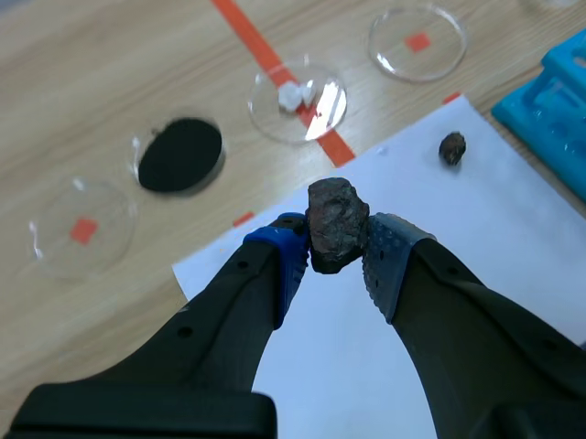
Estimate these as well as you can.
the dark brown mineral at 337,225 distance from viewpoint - 136 mm
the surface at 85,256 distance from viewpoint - 298 mm
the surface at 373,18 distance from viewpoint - 356 mm
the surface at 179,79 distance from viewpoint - 351 mm
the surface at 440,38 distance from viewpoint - 341 mm
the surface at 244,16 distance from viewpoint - 371 mm
